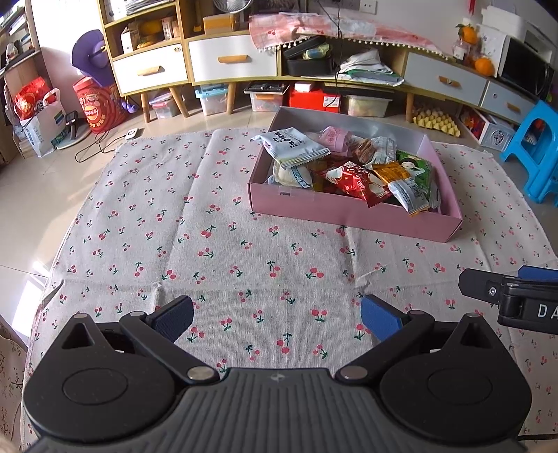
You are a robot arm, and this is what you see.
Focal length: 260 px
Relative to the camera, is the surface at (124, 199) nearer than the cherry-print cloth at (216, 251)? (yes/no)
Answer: no
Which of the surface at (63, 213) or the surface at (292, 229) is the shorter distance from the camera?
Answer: the surface at (292, 229)
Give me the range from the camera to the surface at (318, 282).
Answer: ~250 mm
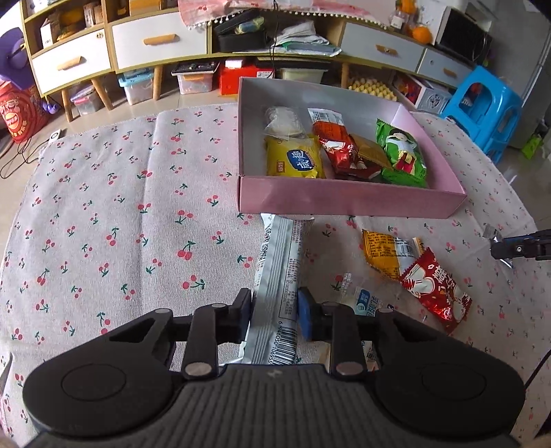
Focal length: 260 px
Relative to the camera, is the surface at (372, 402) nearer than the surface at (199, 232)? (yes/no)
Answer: yes
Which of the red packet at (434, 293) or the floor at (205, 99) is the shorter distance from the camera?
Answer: the red packet
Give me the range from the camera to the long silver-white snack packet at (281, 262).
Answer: ~153 mm
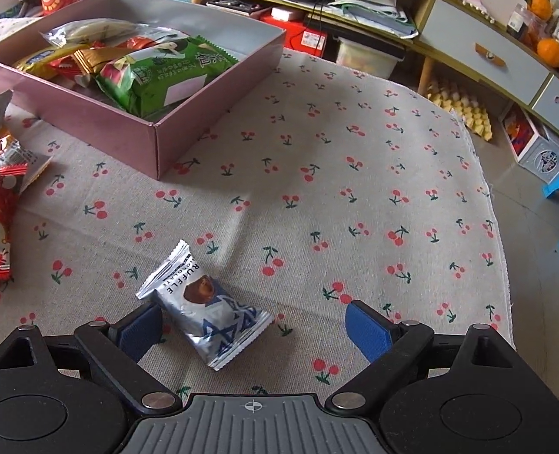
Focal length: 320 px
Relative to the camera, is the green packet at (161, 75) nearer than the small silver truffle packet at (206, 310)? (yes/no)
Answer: no
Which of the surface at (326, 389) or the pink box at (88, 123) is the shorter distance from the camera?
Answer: the surface at (326, 389)
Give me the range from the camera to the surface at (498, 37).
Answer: ~703 mm
